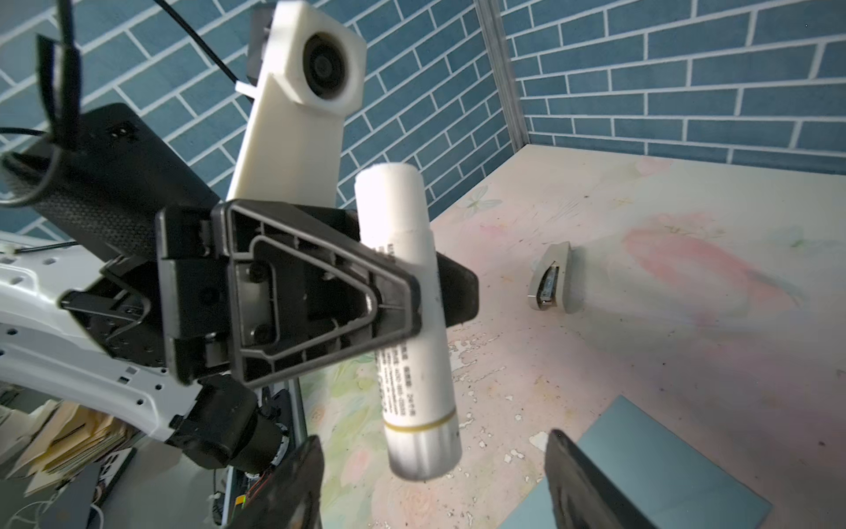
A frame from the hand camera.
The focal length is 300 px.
Q: Is the small grey stapler @ (551, 278) less than 8.6 inches from the gripper's fingertips? Reply YES or NO.
A: NO
